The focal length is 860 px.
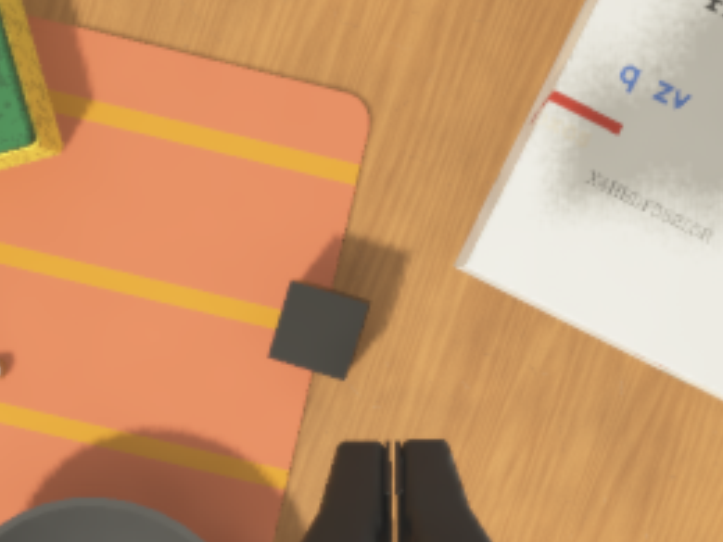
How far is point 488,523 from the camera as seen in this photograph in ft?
1.062

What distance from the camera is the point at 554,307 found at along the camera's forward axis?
0.825 ft

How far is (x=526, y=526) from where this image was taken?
1.059 feet

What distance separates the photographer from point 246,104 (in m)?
0.325

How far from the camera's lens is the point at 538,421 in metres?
0.322

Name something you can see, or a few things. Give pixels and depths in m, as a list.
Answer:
- block (318, 329): 0.296 m
